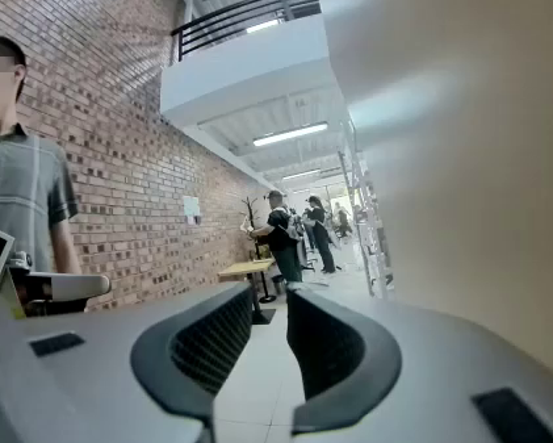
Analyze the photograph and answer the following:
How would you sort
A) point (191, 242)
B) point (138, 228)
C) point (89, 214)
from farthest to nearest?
point (191, 242) → point (138, 228) → point (89, 214)

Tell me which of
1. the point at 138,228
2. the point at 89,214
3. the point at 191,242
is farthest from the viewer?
the point at 191,242

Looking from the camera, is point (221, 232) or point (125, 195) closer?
point (125, 195)

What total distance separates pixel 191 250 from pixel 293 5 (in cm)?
311.5

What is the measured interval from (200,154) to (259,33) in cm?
166.4

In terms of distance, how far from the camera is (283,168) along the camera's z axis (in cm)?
459.4

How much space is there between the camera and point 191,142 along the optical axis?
2.26 metres

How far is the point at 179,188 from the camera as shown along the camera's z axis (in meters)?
1.99

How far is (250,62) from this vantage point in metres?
1.47

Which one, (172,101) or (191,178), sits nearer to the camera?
(172,101)

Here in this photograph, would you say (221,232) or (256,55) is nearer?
(256,55)

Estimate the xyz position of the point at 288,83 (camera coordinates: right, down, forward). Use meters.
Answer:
(0.128, -1.346, 1.651)

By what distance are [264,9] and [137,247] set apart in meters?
3.04

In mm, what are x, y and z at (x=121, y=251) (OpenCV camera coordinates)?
(-1120, 260, 1234)

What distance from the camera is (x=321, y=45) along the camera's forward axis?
1355 millimetres

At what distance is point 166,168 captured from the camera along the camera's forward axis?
5.840 feet

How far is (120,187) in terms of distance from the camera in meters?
1.25

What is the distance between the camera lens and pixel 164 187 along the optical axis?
1.75 meters

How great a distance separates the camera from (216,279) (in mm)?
2524

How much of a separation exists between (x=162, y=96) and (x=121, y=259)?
1.65 m

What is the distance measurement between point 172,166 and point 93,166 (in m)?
0.91

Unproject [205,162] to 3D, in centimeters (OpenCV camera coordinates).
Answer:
(-100.1, -81.3, 258.9)

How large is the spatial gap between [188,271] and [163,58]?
2465mm
